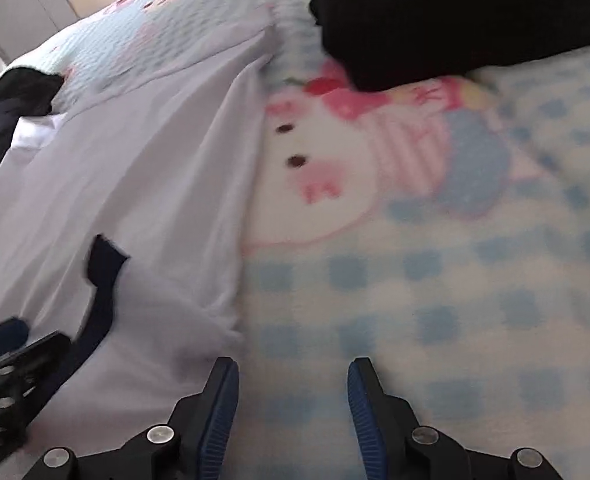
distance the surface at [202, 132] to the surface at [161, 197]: 5.4cm
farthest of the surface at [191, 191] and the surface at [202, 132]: the surface at [202, 132]
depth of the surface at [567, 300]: 9.9cm
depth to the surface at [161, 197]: 19.6cm
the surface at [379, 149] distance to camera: 17.9cm
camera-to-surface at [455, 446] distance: 6.7cm
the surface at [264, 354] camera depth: 13.2cm
